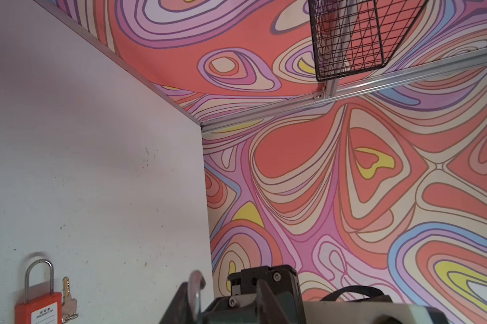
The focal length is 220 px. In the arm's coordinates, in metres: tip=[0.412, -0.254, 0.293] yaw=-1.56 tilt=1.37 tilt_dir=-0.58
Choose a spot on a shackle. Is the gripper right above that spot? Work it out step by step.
Shackle: pixel (196, 303)
Spot straight below the gripper: left of the picture
Offset right in the picture ≈ -0.015 m (measured in the arm's xy plane; from this camera angle, the point appears right of the landing spot)
Offset up in the picture ≈ -0.002 m
Picture right, in the arm's axes = (cos(yaw), sin(yaw)) = (cos(-1.56), sin(-1.56)) = (0.011, -1.000)
Picture up, in the arm's axes = (-sin(yaw), cos(yaw)) = (1.000, 0.011)
Move = offset right × picture right + offset up × picture up = -0.015 × (0.011, -1.000) + (-0.002) × (1.000, 0.011) = (-0.002, 0.015) m
Goal = tip + move = (0.412, -0.254) + (-0.002, 0.015) = (0.410, -0.239) m
Length of the move = √((-0.002)² + 0.015²) = 0.015 m
Lined up (within 0.02 m)? 0.015 < 0.02, so yes
